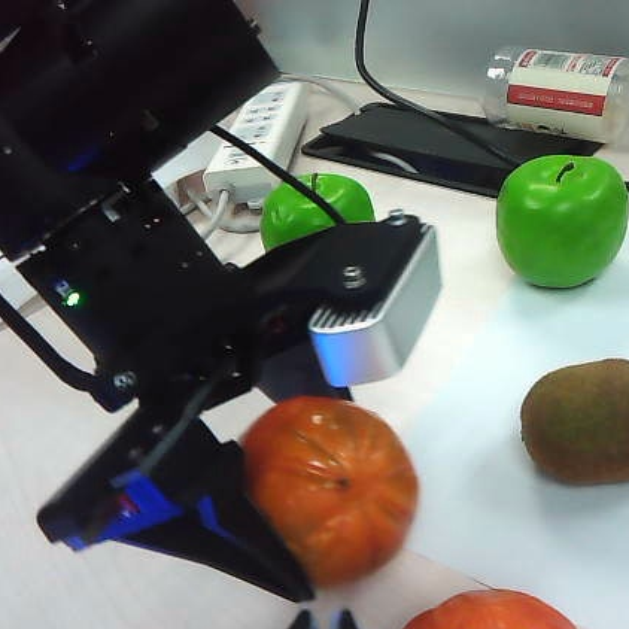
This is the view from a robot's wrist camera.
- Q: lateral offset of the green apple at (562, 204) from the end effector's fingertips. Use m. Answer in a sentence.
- The left-right offset of the green apple at (562, 204) with respect to the end effector is 0.103m right.
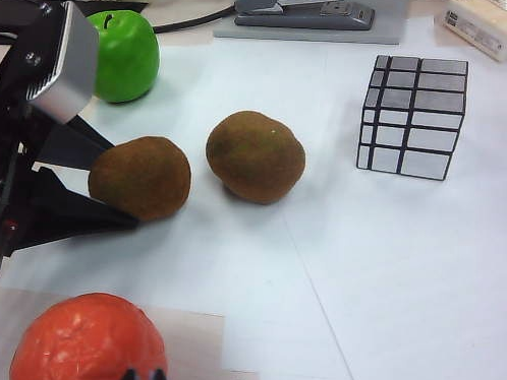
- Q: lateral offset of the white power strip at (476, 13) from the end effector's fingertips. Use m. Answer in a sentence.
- The left-right offset of the white power strip at (476, 13) with respect to the end effector is 0.246m right.
